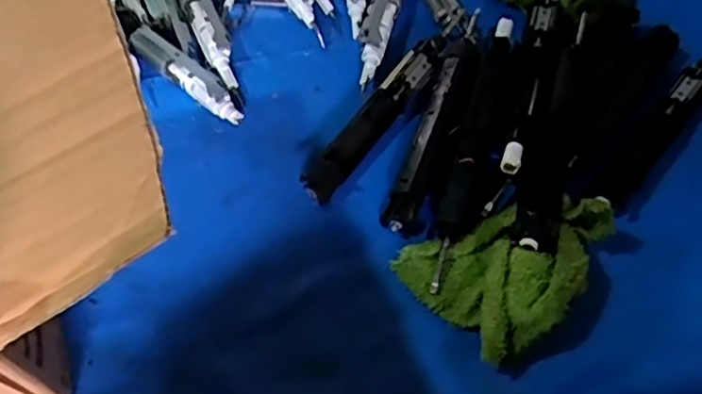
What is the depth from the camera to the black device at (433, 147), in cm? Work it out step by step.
Opposite edges: (470, 40), (395, 231)
Physical size across the view ≈ 12.3 cm
Size in the image = √((470 − 395)² + (231 − 40)²) = 205 px
Focal length ≈ 650 px
Distance from the camera = focal length × physical size ÷ size in the image = 650 × 12.3 ÷ 205 = 39.0 cm
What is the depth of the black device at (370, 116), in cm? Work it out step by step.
Opposite edges: (441, 36), (308, 193)
Physical size across the view ≈ 12.4 cm
Size in the image = √((441 − 308)² + (193 − 36)²) = 206 px
Distance from the camera = focal length × physical size ÷ size in the image = 650 × 12.4 ÷ 206 = 39.1 cm
